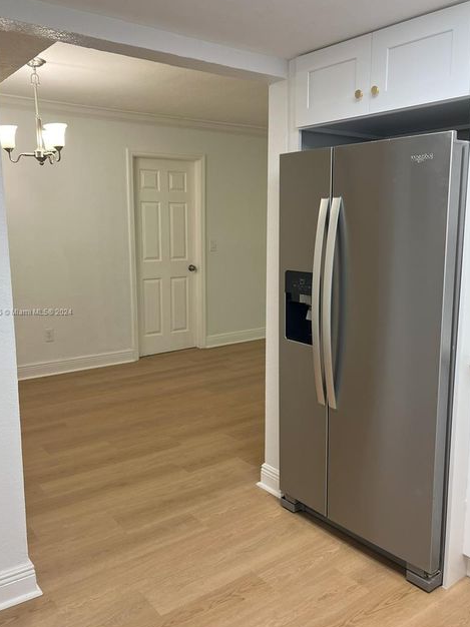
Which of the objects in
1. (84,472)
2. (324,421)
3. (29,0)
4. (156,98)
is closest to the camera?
(29,0)

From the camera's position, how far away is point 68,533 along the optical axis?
2.59 metres

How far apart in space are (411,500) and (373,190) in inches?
47.4

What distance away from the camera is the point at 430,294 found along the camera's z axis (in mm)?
2003

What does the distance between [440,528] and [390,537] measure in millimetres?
207

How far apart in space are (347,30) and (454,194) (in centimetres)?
84

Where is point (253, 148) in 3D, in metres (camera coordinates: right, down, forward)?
(0.21, -1.89, 6.34)

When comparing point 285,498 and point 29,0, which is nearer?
point 29,0

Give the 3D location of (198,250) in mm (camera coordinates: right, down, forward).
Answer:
(-394, -684, 6048)

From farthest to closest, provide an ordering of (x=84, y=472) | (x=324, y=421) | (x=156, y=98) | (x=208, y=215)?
(x=208, y=215) > (x=156, y=98) > (x=84, y=472) > (x=324, y=421)

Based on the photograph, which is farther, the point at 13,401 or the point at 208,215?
the point at 208,215

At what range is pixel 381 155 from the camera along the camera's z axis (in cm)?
209

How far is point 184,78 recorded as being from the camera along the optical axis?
154 inches

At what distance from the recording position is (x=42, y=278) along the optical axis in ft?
16.3

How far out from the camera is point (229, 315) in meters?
6.43

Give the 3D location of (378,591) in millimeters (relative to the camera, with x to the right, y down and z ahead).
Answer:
(559, 1084, 2167)

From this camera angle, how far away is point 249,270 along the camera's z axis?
6535mm

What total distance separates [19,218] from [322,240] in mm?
3423

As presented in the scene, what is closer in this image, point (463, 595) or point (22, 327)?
point (463, 595)

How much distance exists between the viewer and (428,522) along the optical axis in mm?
2106

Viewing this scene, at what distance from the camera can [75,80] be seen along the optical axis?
404 centimetres

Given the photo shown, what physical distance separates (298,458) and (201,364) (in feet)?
9.78

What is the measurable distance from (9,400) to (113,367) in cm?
341
